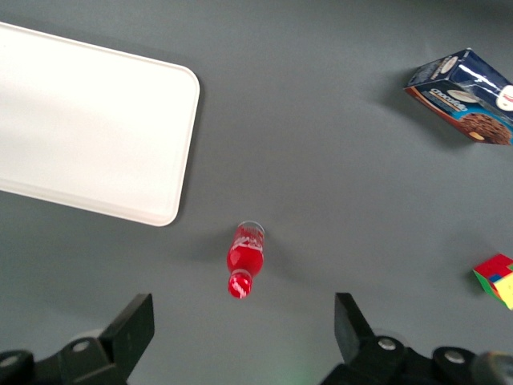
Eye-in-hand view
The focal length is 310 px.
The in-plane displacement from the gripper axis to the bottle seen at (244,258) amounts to 0.5 inches left and 2.7 inches down.
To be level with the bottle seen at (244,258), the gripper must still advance 10.0 inches.
